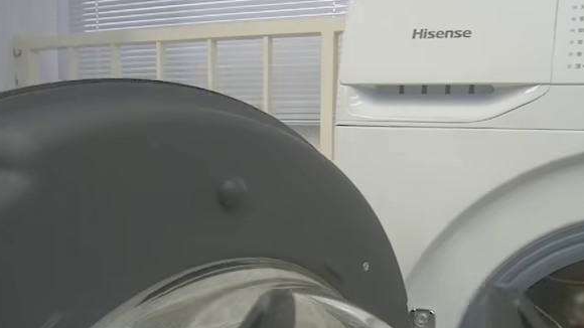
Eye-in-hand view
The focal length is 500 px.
Is the surface at (x=581, y=48) further back in the scene than the surface at (x=393, y=41)?
Answer:
No
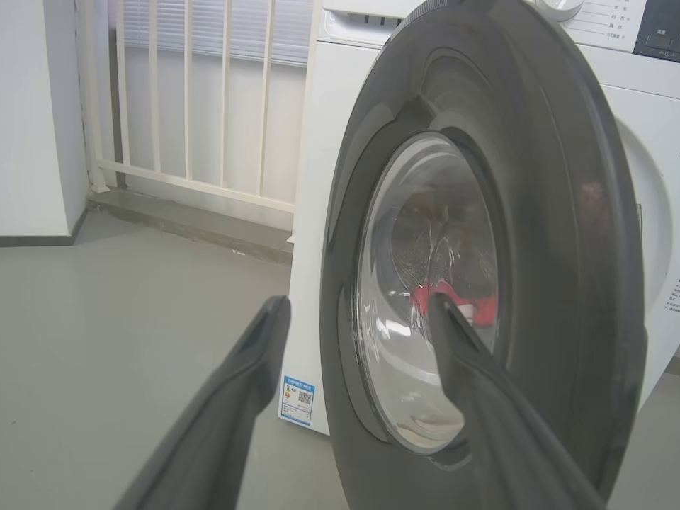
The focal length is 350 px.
Is the surface at (x=110, y=431) further back in the scene than the surface at (x=60, y=308)?
Answer:
No
